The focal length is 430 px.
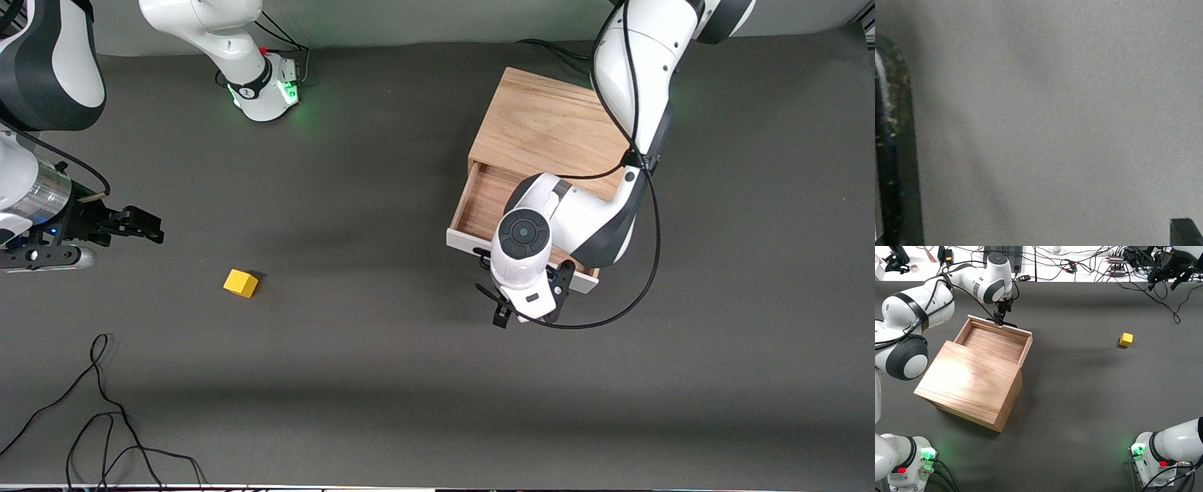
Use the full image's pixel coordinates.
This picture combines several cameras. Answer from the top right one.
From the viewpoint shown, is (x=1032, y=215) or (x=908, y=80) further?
(x=1032, y=215)

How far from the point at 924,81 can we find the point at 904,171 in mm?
166

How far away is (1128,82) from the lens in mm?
270

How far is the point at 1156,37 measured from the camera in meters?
0.26

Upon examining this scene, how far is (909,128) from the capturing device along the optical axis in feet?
0.42

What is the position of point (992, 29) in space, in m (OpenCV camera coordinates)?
(-0.030, -0.060, 0.272)

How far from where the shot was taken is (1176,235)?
141 millimetres

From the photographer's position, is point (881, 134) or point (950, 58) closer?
point (881, 134)

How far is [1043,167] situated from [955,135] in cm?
6.1

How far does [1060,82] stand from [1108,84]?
30 millimetres

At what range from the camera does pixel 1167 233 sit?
0.28 meters

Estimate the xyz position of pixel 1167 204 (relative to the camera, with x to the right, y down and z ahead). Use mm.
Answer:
(84, 53, 281)

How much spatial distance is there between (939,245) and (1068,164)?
0.339 feet

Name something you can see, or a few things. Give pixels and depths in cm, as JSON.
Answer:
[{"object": "handle", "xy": [881, 147], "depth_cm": 12.2}]

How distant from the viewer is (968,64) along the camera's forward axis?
27.7 cm

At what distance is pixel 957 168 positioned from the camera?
0.954 ft

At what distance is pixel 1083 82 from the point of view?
272mm

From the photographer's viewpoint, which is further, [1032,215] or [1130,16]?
[1032,215]
